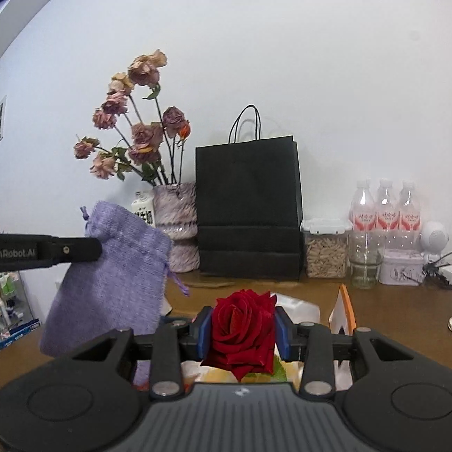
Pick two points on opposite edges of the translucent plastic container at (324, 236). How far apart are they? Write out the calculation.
True size ≈ 10.0 cm
Opposite edges: (304, 248), (347, 248)
Apparent size = 347 − 304 = 43 px
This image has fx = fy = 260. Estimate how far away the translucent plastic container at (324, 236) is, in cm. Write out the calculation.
Distance = focal length × true size ÷ apparent size = 260 × 10.0 ÷ 43 = 60.5 cm
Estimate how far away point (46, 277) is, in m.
1.177
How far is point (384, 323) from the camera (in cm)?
37.2
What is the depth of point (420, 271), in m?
0.484
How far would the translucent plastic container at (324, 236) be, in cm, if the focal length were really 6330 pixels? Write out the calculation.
Distance = focal length × true size ÷ apparent size = 6330 × 10.0 ÷ 43 = 1472.1 cm
